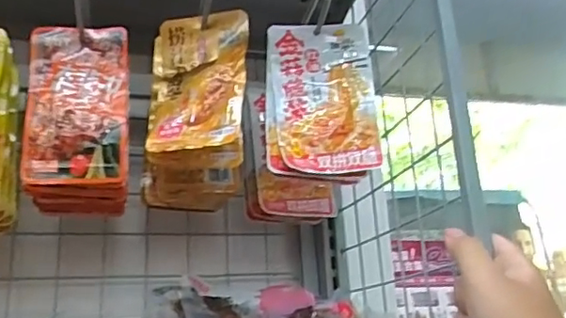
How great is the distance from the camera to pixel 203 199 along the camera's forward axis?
24.80 inches

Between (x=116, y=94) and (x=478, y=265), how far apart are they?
13.91 inches

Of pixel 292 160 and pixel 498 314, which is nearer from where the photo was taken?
pixel 498 314

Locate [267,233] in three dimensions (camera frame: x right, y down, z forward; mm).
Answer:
(-20, 98, 747)

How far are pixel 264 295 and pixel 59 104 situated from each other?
30.0cm

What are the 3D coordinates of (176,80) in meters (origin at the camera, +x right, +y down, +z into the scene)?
(-0.102, -0.075, 0.547)

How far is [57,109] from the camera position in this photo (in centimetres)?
52.8

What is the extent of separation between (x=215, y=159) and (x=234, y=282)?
0.231 m

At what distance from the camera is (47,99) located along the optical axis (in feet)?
1.742

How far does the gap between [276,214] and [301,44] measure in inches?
7.40

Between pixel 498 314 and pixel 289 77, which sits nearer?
pixel 498 314

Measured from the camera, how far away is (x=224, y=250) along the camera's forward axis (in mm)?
733

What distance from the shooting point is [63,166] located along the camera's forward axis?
51.5 cm

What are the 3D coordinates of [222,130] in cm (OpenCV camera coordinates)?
(-5.3, -2.5, 50.0)

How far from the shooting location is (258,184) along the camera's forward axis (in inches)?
25.41

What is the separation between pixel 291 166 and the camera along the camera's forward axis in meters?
0.523

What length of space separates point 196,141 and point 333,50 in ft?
0.580

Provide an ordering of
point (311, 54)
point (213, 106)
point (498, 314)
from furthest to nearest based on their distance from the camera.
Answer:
point (311, 54), point (213, 106), point (498, 314)

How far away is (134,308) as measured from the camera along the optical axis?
681mm

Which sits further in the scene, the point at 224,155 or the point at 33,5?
the point at 33,5

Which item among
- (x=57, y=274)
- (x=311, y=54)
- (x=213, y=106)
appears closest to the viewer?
(x=213, y=106)

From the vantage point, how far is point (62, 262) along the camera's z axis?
2.214 ft
